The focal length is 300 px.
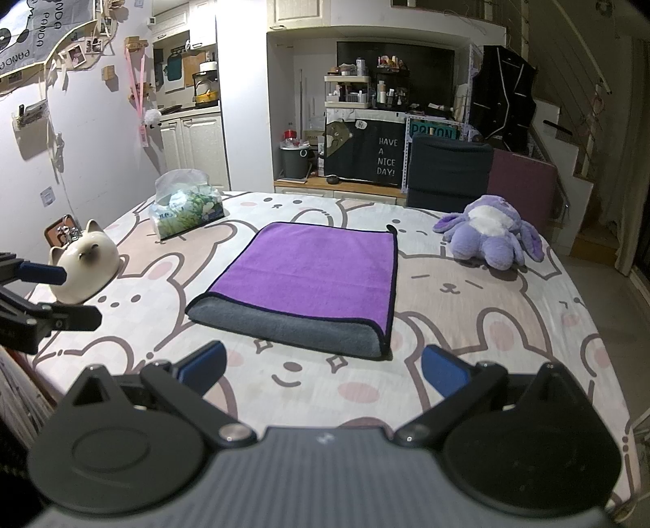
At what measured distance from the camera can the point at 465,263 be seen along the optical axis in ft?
1.808

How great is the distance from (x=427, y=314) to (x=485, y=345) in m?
0.102

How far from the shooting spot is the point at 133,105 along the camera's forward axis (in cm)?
93.9

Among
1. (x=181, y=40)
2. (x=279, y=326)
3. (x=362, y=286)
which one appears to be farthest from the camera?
(x=181, y=40)

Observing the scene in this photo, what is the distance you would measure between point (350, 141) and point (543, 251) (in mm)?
1854

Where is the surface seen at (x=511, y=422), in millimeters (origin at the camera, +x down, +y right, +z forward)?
(33, 42, 53)

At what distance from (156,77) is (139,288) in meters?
3.293

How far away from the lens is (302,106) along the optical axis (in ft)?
7.766

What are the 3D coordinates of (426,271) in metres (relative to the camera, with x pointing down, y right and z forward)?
(-0.008, 0.184, 0.530)

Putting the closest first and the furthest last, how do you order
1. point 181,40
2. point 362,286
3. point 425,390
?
point 425,390, point 362,286, point 181,40

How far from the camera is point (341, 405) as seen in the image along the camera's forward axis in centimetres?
32.3

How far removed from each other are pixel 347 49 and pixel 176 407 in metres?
2.672

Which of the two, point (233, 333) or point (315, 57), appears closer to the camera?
point (233, 333)

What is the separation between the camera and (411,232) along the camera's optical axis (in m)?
0.650

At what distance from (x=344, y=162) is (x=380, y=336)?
210.9 cm

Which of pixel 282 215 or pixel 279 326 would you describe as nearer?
pixel 279 326

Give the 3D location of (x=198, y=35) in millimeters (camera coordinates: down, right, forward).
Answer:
(-1987, -1047, 1732)

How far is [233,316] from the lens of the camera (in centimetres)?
41.8

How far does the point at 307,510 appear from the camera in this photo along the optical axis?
37 mm

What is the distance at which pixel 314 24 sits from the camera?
1.544 m

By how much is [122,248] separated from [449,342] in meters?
0.719

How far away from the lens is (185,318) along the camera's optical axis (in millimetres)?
433

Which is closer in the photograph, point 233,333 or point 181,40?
point 233,333
